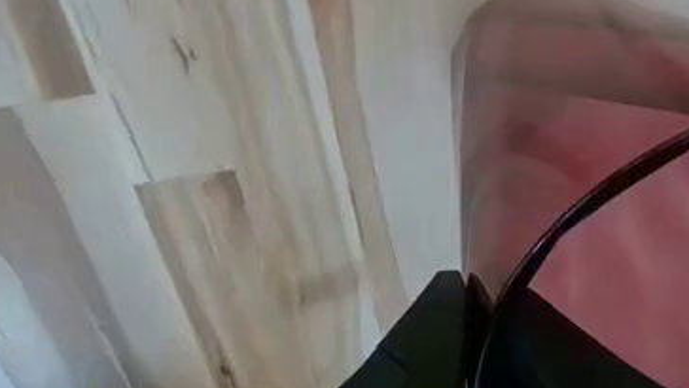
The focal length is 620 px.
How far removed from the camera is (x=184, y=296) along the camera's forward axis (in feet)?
0.952

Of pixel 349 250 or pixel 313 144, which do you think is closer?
pixel 313 144

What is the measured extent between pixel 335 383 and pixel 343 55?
0.165 metres

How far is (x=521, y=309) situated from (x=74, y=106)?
0.711 feet

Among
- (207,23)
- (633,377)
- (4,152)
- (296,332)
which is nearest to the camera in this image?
(633,377)

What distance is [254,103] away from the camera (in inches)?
9.61

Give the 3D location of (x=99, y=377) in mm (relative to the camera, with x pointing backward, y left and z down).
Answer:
(-318, 119, 91)

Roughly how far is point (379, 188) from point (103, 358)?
0.537 ft

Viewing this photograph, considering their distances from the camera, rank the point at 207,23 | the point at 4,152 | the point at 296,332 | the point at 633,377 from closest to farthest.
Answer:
the point at 633,377 → the point at 207,23 → the point at 4,152 → the point at 296,332

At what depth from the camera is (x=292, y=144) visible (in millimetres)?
251

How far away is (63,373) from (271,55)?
7.73 inches

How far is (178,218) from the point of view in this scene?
0.271m

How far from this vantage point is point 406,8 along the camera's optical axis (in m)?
0.222

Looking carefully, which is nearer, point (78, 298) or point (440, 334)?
point (440, 334)

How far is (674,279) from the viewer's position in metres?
0.121

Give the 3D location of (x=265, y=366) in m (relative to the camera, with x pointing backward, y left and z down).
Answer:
(-0.306, 0.037, 0.084)

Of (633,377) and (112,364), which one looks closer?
(633,377)

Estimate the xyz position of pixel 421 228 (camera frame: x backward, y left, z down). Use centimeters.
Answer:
(-26.3, -3.4, 1.5)

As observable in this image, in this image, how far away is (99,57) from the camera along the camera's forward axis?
0.793ft

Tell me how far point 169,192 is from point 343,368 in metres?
0.118

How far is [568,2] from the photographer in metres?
0.215

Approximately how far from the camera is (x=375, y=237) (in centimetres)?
26.7

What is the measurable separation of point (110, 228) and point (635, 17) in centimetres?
22.9
